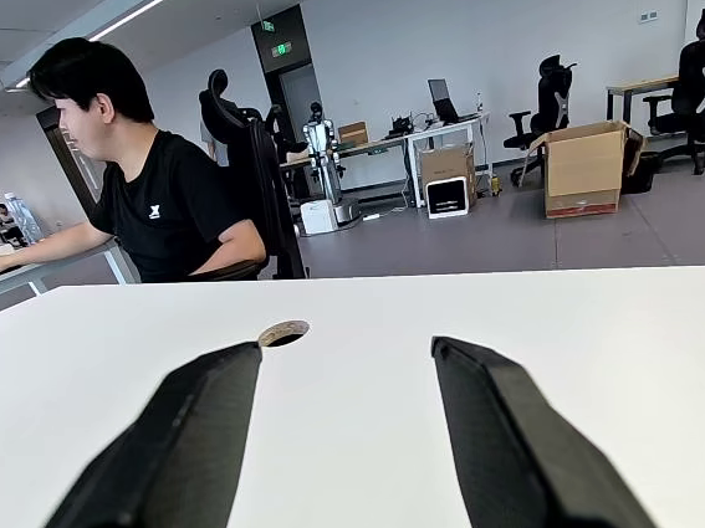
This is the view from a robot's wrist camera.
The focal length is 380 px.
Q: Checking: how far is the point at (179,374) from my camera right now? (in inches) A rough figure will do. Number only.
A: 3
Q: Is the point at (644,276) in excess of 22 in from the lens?
A: No
Q: From the point at (392,466), how far is the point at (179,374)? (in inches) A rough figure will do. Number only.
A: 6
Q: Looking at this photo, what's the depth of the point at (392,466)? (in inches) A rough figure will do. Number only.
A: 7
Q: Could you check if the point at (282,229) is closer to the camera than 20 in?
A: No
Q: Estimate depth: the point at (342,473). (in inches) A rough figure will do. Number only.
A: 7
